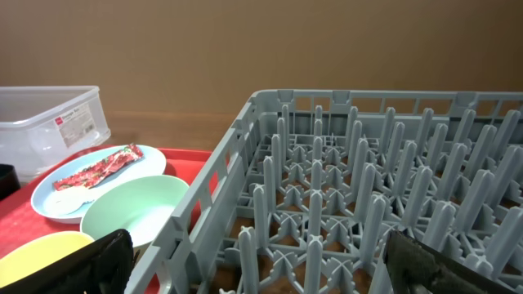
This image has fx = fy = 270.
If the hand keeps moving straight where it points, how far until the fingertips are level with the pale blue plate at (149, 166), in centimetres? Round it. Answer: About 31 cm, forward only.
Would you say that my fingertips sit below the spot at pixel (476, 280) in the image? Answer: No.
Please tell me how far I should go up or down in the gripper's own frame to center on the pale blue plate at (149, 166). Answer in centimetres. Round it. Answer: The TCP, moving up or down in the gripper frame to center on the pale blue plate at (149, 166), needs to go 14 cm down.
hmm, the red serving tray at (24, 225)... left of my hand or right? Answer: Easy: left.
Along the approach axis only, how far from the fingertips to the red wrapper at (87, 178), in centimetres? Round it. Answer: Roughly 28 cm ahead of the tips.
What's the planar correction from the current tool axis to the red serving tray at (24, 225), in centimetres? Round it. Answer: Move the gripper 31 cm left and 17 cm down.
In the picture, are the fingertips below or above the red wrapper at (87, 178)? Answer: In the picture, the fingertips are below the red wrapper at (87, 178).
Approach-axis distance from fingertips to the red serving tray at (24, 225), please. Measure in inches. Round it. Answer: Close to 8 in.
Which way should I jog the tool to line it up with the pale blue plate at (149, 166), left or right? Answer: From what I can see, left.
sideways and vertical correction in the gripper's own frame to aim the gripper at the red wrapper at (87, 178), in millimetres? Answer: To center the red wrapper at (87, 178) on the tool axis, the gripper moves 269 mm left and 145 mm down.
